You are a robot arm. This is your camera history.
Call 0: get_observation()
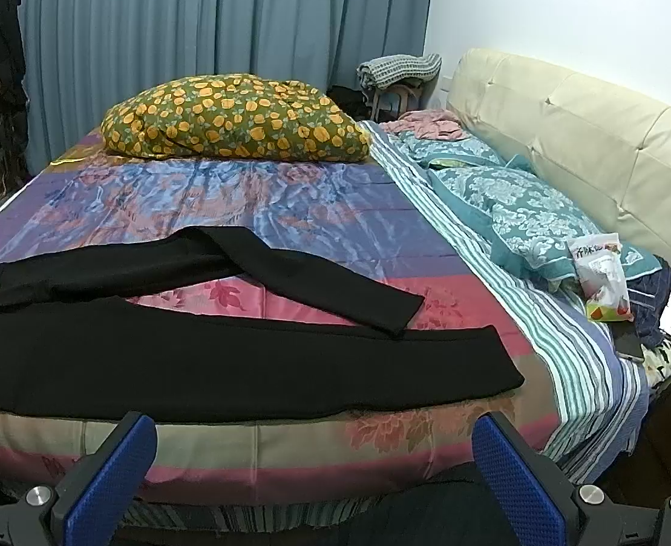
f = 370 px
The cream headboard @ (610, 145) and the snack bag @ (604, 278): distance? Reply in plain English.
Measured in 3D, the distance from the cream headboard @ (610, 145) to the snack bag @ (604, 278) is 49.9cm.
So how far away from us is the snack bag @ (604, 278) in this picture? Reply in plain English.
The z-distance from the camera to the snack bag @ (604, 278) is 63.9cm.
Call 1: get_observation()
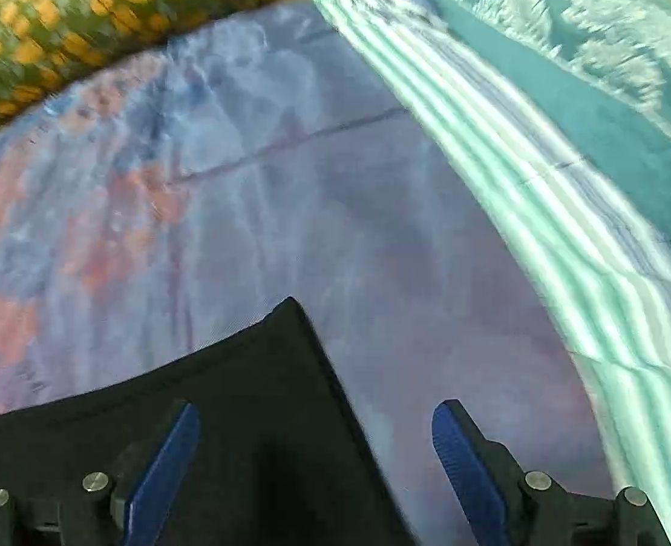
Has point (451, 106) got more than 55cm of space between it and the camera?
no
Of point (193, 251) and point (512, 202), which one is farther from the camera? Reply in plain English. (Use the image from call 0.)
Of point (512, 202) and point (193, 251), the more distant from the viewpoint is point (512, 202).
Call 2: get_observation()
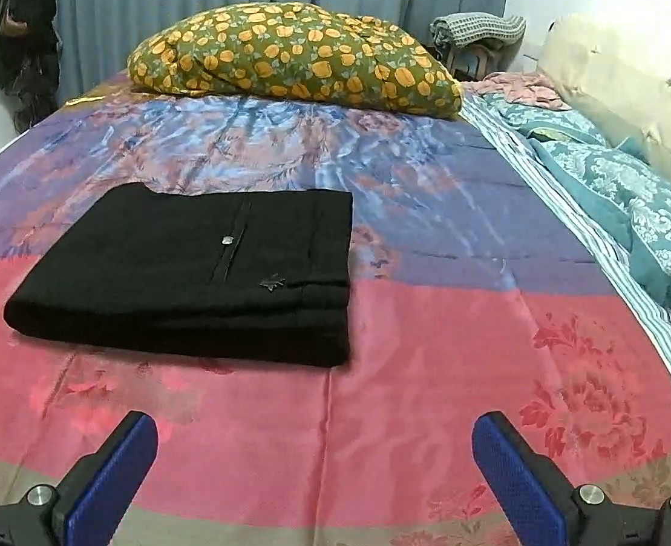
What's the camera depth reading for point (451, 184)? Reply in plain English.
As far as I can tell, point (451, 184) is 58.0cm from the camera.
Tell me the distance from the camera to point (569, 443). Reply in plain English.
From the lens, point (569, 443) is about 22.1cm away.
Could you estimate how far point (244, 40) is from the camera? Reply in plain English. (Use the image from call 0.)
The distance between the lens and point (244, 40) is 216.3cm.
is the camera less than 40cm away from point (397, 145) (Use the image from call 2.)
no
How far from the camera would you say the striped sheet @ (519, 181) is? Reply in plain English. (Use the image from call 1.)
Seen from the camera, the striped sheet @ (519, 181) lies at a depth of 20.5cm.
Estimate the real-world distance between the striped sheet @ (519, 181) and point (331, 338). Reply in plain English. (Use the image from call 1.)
The Euclidean distance from the striped sheet @ (519, 181) to point (331, 338) measures 14.9cm.
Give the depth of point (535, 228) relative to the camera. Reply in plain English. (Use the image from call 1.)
As far as I can tell, point (535, 228) is 18.6cm from the camera.
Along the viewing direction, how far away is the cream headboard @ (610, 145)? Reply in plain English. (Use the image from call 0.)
Seen from the camera, the cream headboard @ (610, 145) lies at a depth of 83.2cm.
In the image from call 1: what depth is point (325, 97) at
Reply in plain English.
Along the camera's viewing axis, point (325, 97) is 27.8cm out.
